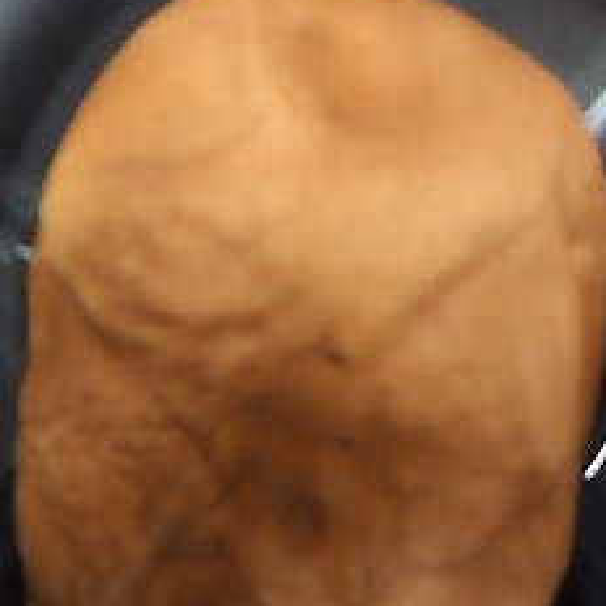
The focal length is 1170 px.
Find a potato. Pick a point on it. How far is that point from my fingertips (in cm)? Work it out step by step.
Where the fingertips would meet: at (281, 469), depth ≈ 12.3 cm
Potato: at (322, 267), depth ≈ 9.6 cm
Ahead = object depth - fingertip depth = 9.6 - 12.3 = -2.7 cm
Right of the fingertips ≈ 0.3 cm
Down from the fingertips ≈ -2.3 cm
Straight-line distance = √(ahead² + right² + down²) = √((-2.7)² + 0.3² + (-2.3)²) = 3.6 cm
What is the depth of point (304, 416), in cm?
9.4
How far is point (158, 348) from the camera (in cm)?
9.5
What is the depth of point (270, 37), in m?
0.103
